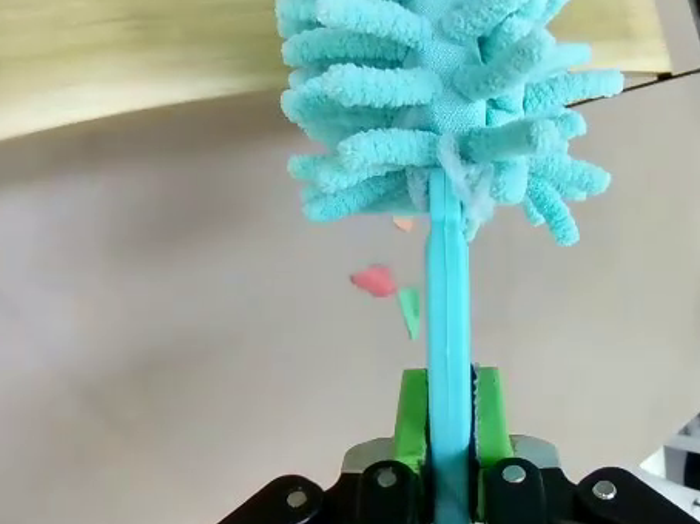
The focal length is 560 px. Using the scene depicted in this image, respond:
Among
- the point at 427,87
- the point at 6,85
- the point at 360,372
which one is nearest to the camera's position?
the point at 427,87

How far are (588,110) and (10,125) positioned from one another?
477mm

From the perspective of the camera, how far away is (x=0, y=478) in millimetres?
264

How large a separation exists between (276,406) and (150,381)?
3.19 inches

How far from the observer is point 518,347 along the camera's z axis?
432 mm

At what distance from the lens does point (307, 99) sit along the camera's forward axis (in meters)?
0.118

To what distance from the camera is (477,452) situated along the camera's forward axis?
0.117 metres

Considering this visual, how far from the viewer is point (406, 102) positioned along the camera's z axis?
108 millimetres

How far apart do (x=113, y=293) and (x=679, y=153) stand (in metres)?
0.581

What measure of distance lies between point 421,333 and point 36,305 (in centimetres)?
25.3

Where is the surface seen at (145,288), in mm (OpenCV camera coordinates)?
(-118, 16, 308)

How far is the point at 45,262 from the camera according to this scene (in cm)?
28.1

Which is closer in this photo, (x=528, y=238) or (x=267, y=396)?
(x=267, y=396)

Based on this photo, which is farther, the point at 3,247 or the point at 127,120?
the point at 3,247

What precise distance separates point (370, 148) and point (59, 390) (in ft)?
0.863

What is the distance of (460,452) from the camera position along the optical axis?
0.118m

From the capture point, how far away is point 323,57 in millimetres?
117

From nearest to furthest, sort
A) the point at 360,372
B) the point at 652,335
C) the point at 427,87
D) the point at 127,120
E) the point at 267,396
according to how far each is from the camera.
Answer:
the point at 427,87, the point at 127,120, the point at 267,396, the point at 360,372, the point at 652,335

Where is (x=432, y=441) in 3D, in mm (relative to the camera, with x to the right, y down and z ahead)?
(18, 40, 118)

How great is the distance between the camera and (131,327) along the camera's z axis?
30.4 cm

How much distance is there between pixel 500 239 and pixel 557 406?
15.9cm

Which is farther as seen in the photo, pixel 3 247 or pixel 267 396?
pixel 267 396

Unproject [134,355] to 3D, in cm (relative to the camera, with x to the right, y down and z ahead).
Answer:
(-12.5, 5.4, 30.4)
